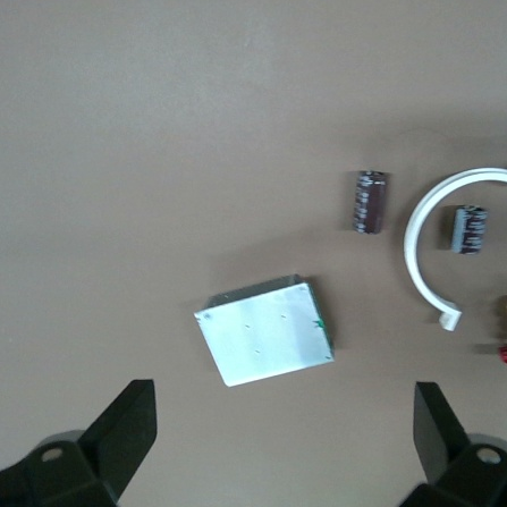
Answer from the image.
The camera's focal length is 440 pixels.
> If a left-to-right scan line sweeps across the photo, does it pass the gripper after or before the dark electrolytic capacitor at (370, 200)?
before
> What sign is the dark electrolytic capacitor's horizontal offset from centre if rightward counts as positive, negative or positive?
positive
